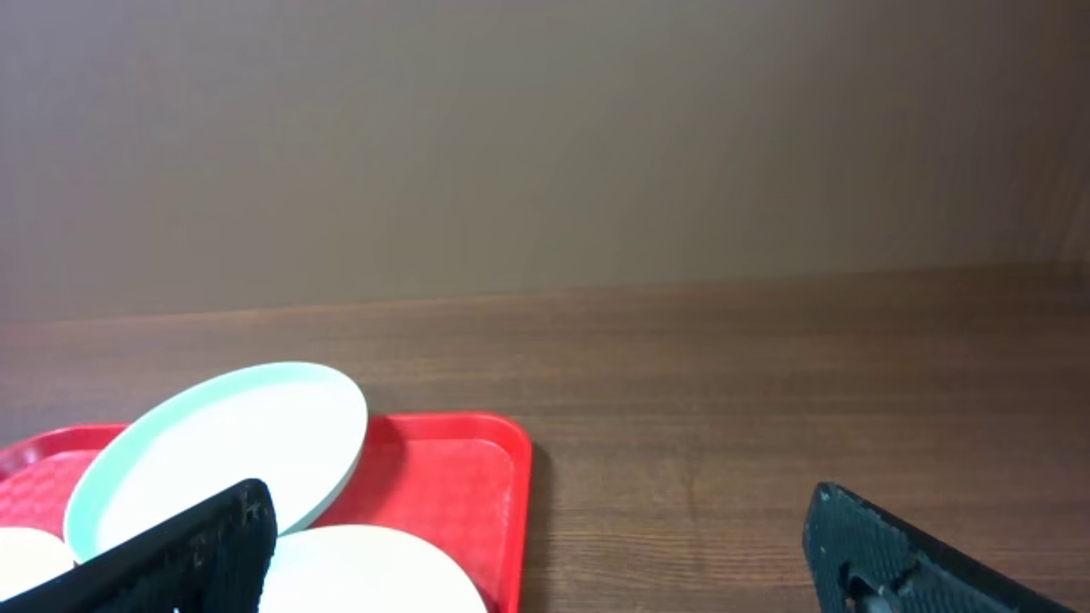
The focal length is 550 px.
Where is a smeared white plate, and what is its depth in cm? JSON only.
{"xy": [266, 424], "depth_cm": 41.5}
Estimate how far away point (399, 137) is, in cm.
55.9
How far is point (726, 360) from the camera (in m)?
0.470
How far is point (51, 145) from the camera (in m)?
0.576
